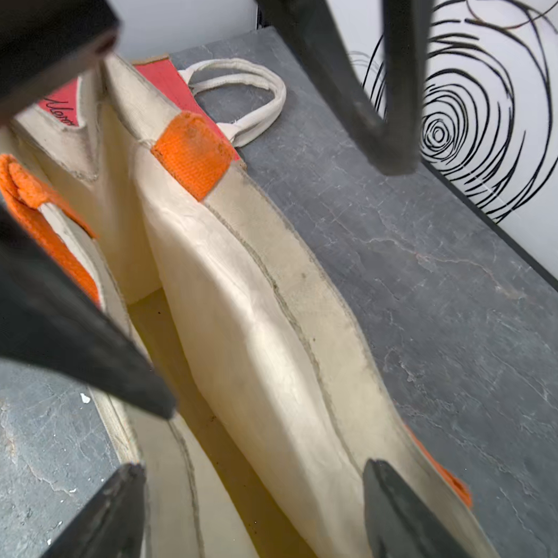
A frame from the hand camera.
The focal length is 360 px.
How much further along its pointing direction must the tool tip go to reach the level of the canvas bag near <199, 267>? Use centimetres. 9.9 cm
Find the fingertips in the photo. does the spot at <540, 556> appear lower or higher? lower
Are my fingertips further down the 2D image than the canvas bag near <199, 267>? yes
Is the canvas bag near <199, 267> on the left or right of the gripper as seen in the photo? left
